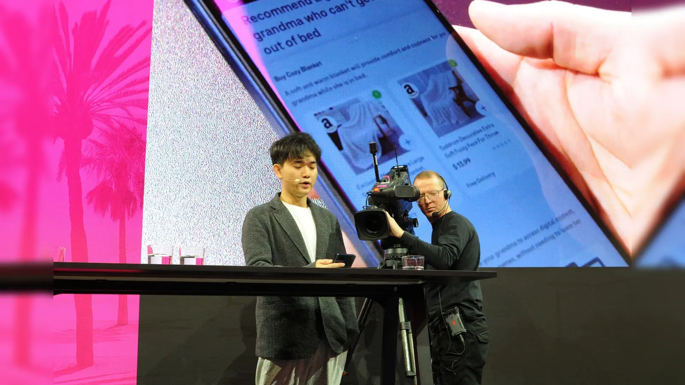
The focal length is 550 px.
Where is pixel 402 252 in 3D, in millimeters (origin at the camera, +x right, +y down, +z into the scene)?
(222, 224, 2062)

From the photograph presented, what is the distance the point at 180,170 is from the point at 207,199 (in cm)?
21

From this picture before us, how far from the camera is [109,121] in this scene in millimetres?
2900

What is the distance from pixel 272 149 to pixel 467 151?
1327mm

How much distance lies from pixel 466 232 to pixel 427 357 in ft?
1.96

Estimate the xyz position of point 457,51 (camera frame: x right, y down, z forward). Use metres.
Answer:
(0.67, -0.83, 3.26)

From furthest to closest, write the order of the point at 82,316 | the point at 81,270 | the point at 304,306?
the point at 82,316, the point at 304,306, the point at 81,270

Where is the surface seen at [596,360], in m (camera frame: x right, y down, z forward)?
(1.44, 0.95, 3.14)

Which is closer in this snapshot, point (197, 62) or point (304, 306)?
point (304, 306)

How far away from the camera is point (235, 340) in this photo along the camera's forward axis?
2943mm

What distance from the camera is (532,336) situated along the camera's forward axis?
3.14 m

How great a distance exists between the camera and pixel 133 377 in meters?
2.80

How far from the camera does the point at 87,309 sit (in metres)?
2.76

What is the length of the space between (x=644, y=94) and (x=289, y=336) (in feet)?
8.03

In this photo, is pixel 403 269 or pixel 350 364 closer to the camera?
pixel 403 269

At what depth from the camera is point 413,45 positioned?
325 centimetres

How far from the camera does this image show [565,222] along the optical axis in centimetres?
321

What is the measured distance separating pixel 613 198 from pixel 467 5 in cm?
141

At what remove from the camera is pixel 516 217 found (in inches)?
126

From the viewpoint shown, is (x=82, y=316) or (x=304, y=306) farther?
(x=82, y=316)

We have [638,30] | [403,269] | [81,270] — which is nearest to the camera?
[81,270]

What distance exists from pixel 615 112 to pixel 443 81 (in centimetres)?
100

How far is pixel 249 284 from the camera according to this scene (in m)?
1.99
